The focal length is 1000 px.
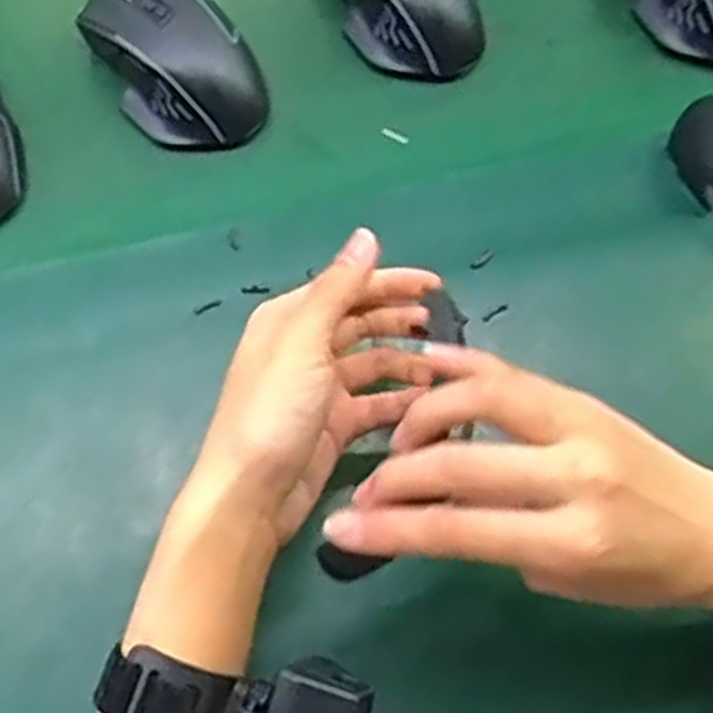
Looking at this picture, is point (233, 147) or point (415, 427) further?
point (233, 147)

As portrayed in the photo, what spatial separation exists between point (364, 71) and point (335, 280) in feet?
0.714

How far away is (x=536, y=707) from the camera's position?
0.418 meters

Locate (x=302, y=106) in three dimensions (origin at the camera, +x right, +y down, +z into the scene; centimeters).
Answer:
(-3.0, -13.5, 53.6)

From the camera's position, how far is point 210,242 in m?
0.497

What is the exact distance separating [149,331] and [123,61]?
0.147m

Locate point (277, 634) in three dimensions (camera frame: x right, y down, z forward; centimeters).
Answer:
(-3.4, 11.7, 42.5)

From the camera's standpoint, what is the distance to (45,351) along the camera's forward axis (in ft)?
1.535

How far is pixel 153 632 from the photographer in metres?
0.355

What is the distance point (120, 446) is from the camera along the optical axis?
0.452m

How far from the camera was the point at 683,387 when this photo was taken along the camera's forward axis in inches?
20.28

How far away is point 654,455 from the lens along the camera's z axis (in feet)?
1.231

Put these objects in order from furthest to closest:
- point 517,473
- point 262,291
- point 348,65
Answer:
point 348,65
point 262,291
point 517,473

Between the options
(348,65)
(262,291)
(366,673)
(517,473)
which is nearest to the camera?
(517,473)

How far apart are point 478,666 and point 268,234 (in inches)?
8.83

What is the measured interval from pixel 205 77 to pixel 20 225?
0.399ft

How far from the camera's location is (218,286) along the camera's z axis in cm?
48.6

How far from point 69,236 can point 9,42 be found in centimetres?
48.2

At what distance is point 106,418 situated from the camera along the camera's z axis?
45.7 centimetres

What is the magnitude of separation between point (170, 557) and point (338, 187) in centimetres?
23.2

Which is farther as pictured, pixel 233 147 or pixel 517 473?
pixel 233 147

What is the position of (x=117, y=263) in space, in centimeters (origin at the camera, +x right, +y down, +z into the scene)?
(-12.0, -4.6, 49.2)
